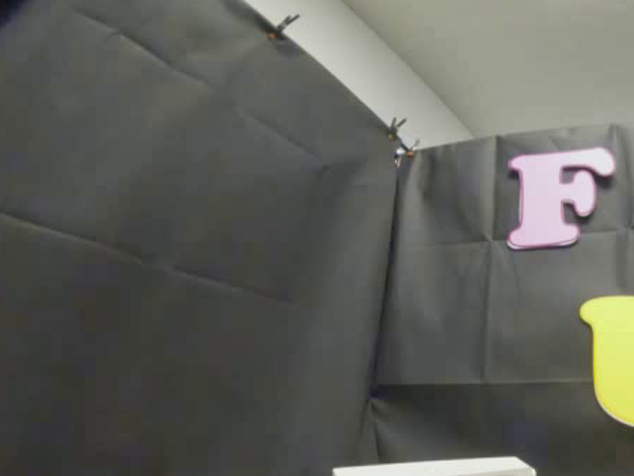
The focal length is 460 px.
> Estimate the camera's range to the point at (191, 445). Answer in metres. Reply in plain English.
It's roughly 0.695 m from the lens.
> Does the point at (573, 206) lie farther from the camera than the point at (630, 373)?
Yes
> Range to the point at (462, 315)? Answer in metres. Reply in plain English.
0.994 m, roughly.
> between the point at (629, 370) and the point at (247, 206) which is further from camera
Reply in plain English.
That's the point at (247, 206).
